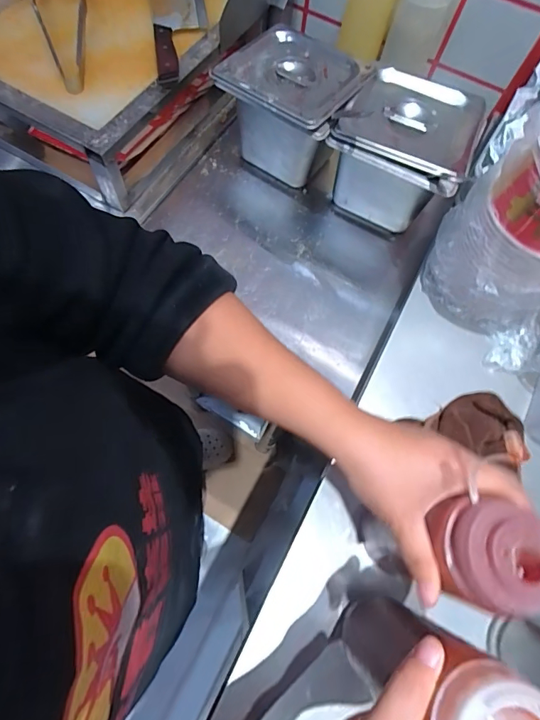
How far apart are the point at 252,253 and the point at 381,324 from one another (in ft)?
0.686

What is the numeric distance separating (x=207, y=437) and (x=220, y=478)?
133mm

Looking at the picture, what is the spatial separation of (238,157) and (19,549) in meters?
0.645

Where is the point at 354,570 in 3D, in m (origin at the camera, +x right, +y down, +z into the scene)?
(0.082, 0.199, 0.469)

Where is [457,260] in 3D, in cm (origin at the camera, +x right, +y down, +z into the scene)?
(21.6, -12.0, 50.3)

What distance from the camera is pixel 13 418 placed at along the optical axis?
0.662 feet

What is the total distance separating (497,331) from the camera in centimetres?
54.3

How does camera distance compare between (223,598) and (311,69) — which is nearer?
(311,69)

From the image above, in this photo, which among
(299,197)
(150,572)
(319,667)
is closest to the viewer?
(150,572)

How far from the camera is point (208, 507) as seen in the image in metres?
1.271

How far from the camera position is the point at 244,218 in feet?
2.133

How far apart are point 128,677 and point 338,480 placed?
0.796 ft

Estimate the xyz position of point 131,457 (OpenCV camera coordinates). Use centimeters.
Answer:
(-10.5, 6.9, 34.1)

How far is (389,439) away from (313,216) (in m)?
0.443

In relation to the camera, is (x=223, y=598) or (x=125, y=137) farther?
(x=223, y=598)

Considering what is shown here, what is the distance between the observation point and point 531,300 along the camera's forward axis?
47.3 cm

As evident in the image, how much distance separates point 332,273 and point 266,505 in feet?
2.569

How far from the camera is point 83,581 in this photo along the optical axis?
225 mm

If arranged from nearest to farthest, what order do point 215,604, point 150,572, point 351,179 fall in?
point 150,572 → point 351,179 → point 215,604

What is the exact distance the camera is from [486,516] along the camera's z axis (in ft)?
0.920

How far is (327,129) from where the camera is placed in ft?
1.697

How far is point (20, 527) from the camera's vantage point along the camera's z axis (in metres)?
0.190

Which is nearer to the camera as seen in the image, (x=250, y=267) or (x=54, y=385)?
(x=54, y=385)
